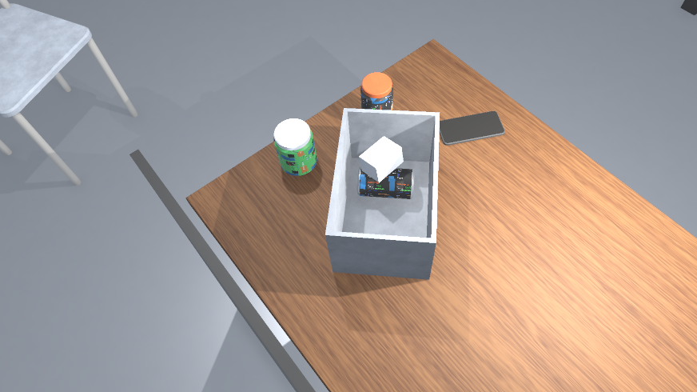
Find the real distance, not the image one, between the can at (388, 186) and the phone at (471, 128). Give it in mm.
about 283 mm
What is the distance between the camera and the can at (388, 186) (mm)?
about 1148 mm
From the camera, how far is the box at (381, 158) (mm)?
about 1108 mm
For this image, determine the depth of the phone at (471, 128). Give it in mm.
about 1279 mm
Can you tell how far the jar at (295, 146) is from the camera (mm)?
about 1151 mm
